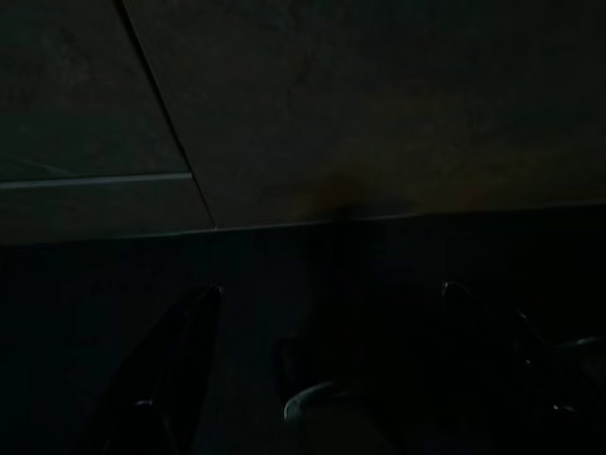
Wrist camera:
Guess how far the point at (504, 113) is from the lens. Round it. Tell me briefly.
The camera is 32 centimeters from the point at (504, 113).
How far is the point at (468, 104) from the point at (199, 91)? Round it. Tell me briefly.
~20 centimeters
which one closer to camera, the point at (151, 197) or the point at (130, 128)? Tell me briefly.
Going with the point at (130, 128).
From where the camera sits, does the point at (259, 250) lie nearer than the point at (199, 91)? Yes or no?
no
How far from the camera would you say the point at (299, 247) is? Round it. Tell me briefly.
The point at (299, 247) sits about 69 centimeters away.
